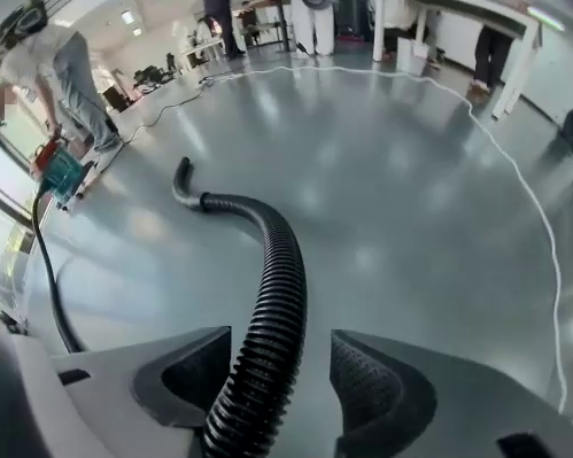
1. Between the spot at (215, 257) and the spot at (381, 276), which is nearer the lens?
the spot at (381, 276)
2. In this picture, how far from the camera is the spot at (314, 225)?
35.9 centimeters
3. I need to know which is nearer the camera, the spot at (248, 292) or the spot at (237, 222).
the spot at (248, 292)
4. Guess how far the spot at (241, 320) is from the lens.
28.3 centimeters
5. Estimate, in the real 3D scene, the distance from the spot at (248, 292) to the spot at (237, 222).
16.8 centimeters
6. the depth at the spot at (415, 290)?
25.9 centimeters
